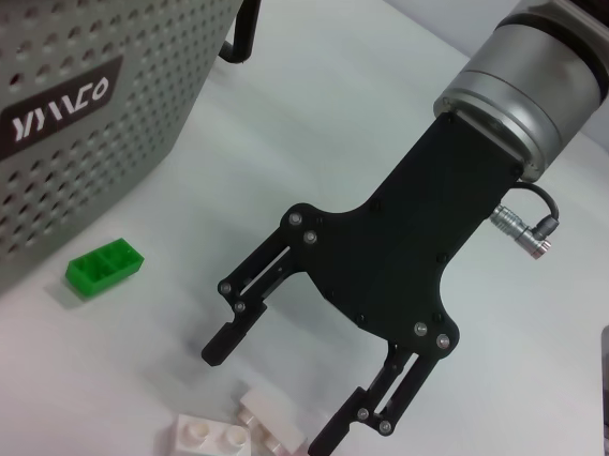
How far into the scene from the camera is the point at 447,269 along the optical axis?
0.456 metres

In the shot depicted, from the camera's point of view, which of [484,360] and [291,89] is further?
[291,89]

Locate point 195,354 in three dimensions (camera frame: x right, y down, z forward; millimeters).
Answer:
(-50, 58, 299)

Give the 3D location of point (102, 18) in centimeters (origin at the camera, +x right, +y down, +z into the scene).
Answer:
(-6.1, -6.4, 20.0)

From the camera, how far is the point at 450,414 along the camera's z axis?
1.149ft

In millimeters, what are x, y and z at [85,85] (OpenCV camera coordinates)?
(-72, -47, 216)

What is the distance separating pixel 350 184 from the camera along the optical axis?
0.474 m

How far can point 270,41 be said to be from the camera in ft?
1.947

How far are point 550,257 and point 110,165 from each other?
0.394 m

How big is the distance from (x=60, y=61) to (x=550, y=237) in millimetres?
482

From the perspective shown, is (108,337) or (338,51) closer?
(108,337)

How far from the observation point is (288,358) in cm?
32.4

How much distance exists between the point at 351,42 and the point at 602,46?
1.527 ft

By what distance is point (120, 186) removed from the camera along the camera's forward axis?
12.53 inches

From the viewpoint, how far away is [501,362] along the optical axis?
1.331 ft

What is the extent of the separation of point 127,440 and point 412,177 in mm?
150

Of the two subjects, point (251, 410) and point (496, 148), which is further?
point (251, 410)

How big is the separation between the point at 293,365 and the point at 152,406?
0.253 ft

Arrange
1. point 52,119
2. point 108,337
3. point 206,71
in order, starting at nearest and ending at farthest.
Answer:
point 52,119 → point 108,337 → point 206,71

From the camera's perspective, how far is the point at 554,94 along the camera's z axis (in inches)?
9.79

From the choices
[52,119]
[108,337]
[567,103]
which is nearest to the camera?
[52,119]

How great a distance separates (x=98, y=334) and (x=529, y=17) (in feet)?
0.719

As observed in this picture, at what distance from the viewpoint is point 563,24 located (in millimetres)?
248
